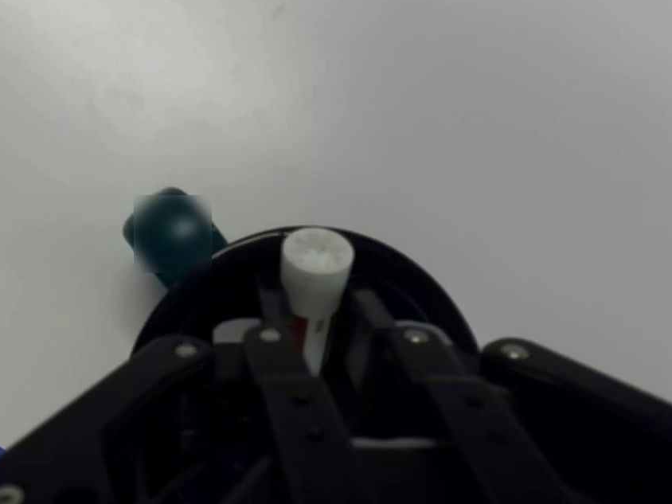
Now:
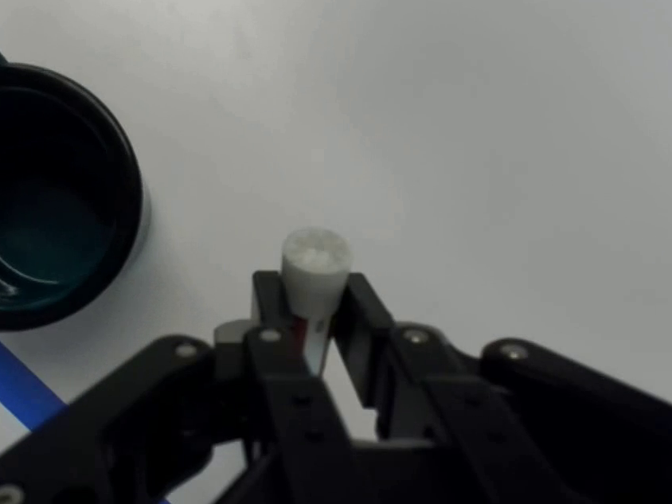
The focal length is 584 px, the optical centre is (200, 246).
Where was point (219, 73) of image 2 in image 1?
[433, 217]
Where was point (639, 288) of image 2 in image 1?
out of view
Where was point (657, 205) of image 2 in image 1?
out of view
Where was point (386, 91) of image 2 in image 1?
[632, 196]
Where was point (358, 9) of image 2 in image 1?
[572, 111]
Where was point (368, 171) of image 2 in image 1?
[639, 294]
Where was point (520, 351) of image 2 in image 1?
on the gripper
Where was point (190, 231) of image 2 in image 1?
hidden
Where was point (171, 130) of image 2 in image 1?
hidden
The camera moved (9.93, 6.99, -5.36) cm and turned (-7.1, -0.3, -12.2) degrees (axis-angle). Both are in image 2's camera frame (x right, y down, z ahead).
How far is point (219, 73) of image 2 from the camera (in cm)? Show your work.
Match in image 1: (433, 217)
Lens distortion: small
With the camera's turn undone = (433, 217) rotated by (7.1, 0.3, 12.2) degrees = (447, 195)
Disparity in x = 447 - 219 = 228 px
Pixels from centre = 447 - 200 = 247 px
Depth = (focal length * move right - pixels from centre * move ahead) / disparity = (584 * 9.93 - 247 * (-5.36)) / 228 = (5799.12 - (-1323.92)) / 228 = 7123.04 / 228 = 31.2 cm
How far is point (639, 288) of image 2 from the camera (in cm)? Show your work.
Match in image 1: out of view, so can't triangulate
Estimated depth ≈ 31.4 cm
